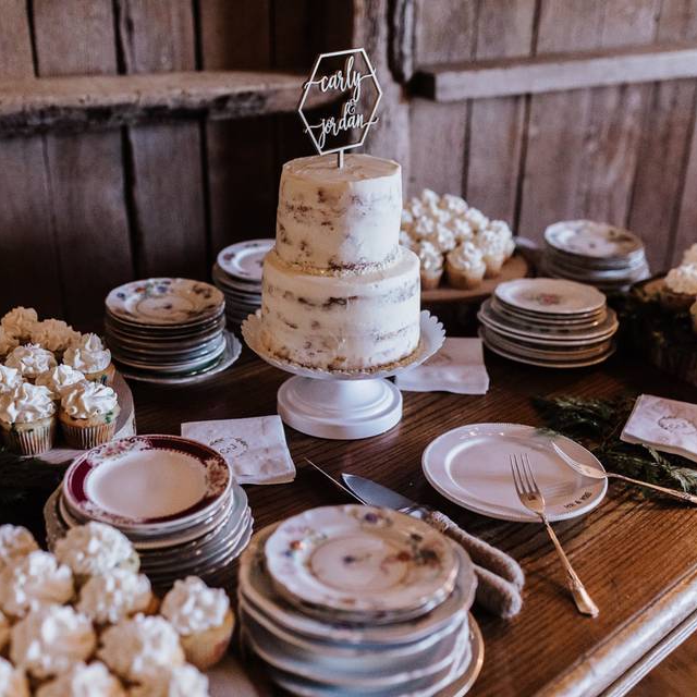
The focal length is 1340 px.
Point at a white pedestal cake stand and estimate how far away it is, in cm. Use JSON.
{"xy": [343, 389], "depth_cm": 149.7}
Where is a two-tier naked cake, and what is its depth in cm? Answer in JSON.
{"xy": [341, 268], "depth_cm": 139.3}
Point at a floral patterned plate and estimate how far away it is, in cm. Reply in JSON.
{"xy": [361, 562], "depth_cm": 115.3}
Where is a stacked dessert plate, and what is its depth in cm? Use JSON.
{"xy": [160, 505], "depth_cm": 125.5}
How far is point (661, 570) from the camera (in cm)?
128.0
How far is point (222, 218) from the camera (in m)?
1.93
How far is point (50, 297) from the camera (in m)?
1.82
